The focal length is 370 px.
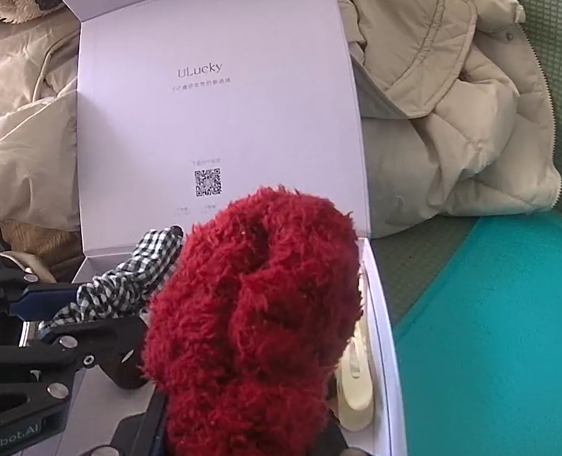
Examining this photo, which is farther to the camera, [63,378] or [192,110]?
[192,110]

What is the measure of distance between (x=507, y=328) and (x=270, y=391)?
0.834ft

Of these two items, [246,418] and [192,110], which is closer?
[246,418]

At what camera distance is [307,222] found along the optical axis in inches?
4.46

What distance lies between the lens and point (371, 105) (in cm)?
29.5

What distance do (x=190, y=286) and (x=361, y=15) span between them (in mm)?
333

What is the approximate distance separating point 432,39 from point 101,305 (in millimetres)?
399

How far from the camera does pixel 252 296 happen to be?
95 millimetres

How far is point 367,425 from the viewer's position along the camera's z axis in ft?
0.64

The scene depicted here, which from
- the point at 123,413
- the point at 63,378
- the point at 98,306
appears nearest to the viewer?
the point at 63,378

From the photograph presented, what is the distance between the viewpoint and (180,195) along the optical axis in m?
0.26

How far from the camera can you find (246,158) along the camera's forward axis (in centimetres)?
25.8

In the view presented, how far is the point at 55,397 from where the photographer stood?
90 mm

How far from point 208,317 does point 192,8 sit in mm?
272

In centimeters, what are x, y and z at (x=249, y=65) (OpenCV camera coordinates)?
(-2.0, -12.4, 25.8)

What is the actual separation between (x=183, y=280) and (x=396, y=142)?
0.845ft

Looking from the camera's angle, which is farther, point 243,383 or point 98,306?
point 98,306

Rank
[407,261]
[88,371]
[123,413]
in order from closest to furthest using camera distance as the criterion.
[123,413], [88,371], [407,261]

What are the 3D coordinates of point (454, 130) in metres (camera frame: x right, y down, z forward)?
(0.163, -0.095, 0.308)

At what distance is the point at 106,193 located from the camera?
267 mm

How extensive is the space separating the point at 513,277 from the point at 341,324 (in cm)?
27.4

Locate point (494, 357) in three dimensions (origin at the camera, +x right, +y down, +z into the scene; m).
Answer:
(0.165, 0.088, 0.230)

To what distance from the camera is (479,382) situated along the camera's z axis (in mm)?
217
